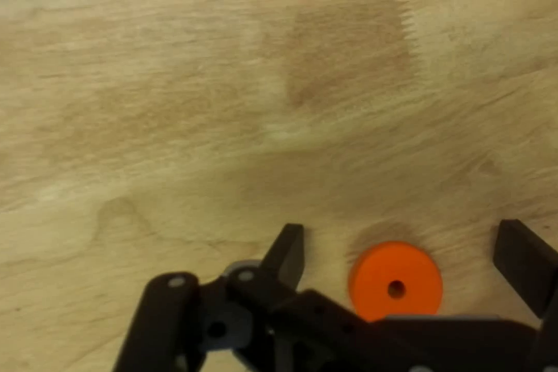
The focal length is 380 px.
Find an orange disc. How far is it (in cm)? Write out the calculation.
Position in the image: (395, 279)
Endpoints: (348, 284), (440, 274)
Size in pixels = √((440 − 348)² + (284 − 274)²) = 93 px
Physical size ≈ 3.8 cm
Depth = focal length × physical size / size in pixels = 380 × 3.8 / 93 = 15.5 cm
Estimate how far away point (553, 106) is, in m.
0.165
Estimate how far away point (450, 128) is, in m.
0.163
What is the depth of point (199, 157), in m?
0.159
